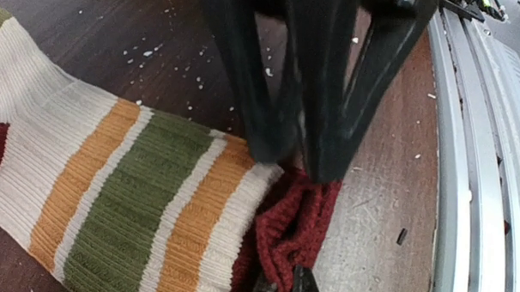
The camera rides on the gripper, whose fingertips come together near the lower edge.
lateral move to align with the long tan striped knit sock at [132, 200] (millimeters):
62 to the left
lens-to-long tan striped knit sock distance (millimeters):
104
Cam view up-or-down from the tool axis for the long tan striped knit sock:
up
